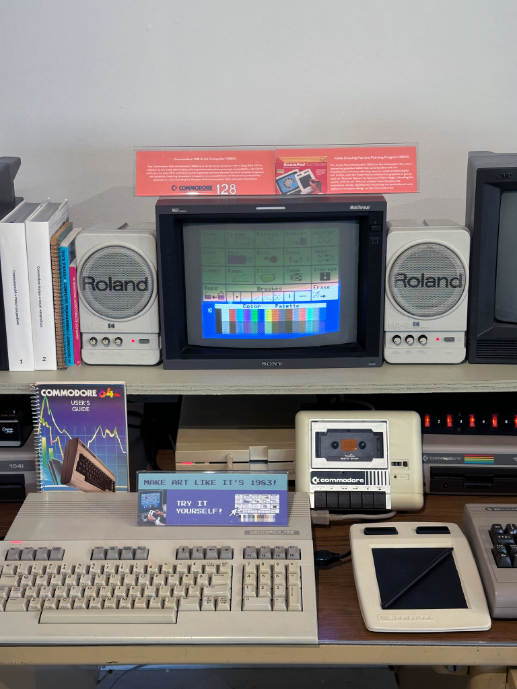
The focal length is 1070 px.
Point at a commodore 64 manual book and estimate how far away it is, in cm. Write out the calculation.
Position in the image: (81, 437)
Endpoints: (72, 383), (91, 491)
Span in pixels = sqrt((91 - 72)^2 + (491 - 383)^2) = 110 px
Actual span ≈ 16.5 cm
Distance from the camera = focal length * actual span / span in pixels = 1070 * 16.5 / 110 = 160.5 cm
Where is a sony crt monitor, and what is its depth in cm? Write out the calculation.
Position in the image: (271, 282)
Endpoints: (160, 282), (383, 280)
Span in pixels = sqrt((383 - 160)^2 + (282 - 280)^2) = 223 px
Actual span ≈ 33.2 cm
Distance from the camera = focal length * actual span / span in pixels = 1070 * 33.2 / 223 = 159.3 cm
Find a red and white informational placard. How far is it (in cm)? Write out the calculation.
Position in the image: (278, 171)
Endpoints: (137, 173), (417, 169)
Span in pixels = sqrt((417 - 137)^2 + (173 - 169)^2) = 280 px
Actual span ≈ 41.7 cm
Distance from the camera = focal length * actual span / span in pixels = 1070 * 41.7 / 280 = 159.4 cm
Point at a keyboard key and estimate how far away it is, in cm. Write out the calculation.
Position in the image: (110, 616)
Endpoints: (40, 616), (174, 616)
Span in pixels = 174 - 40 = 134 px
Actual span ≈ 17.6 cm
Distance from the camera = focal length * actual span / span in pixels = 1070 * 17.6 / 134 = 140.5 cm
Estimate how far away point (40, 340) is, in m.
1.612
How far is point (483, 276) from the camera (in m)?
1.586
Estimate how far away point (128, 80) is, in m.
1.923
